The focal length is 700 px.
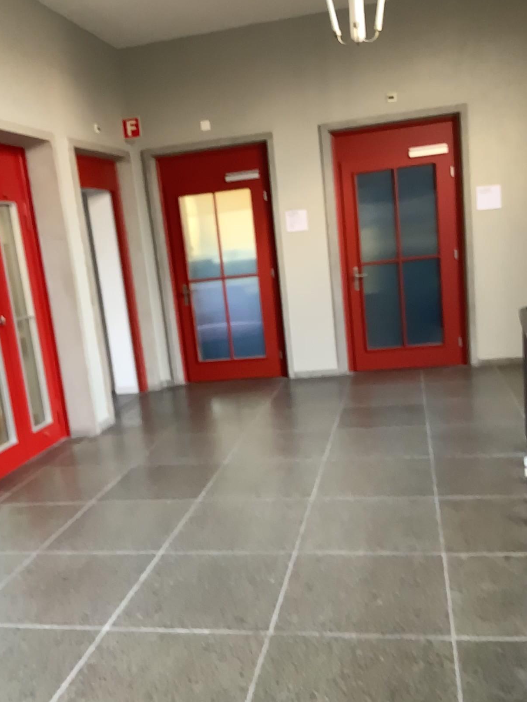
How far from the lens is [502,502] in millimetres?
3726

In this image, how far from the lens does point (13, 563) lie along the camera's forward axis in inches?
138

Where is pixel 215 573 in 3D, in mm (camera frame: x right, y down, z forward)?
(-222, 1033, 3219)

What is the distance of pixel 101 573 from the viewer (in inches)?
131

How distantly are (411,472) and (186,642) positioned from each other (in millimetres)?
2021

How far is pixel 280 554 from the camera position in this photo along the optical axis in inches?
132

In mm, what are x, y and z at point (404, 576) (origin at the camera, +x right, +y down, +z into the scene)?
(615, 984, 3038)

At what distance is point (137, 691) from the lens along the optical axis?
2419mm

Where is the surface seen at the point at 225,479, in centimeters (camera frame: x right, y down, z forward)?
(-24, 81, 443)

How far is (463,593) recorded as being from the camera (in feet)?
9.42

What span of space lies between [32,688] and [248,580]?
102cm

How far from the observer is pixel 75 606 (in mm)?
3042

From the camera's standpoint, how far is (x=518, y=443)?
4594 mm

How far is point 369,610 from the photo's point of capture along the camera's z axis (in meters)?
2.81
